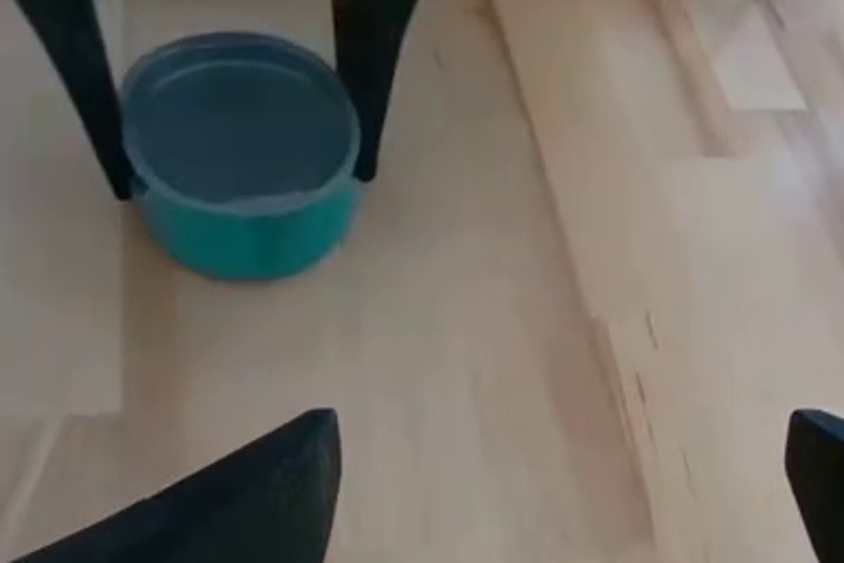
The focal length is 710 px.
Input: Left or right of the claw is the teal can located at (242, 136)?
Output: left
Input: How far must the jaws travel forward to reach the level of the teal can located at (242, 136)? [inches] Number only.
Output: 4.3
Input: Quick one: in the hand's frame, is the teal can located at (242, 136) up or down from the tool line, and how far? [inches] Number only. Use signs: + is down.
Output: -1.3
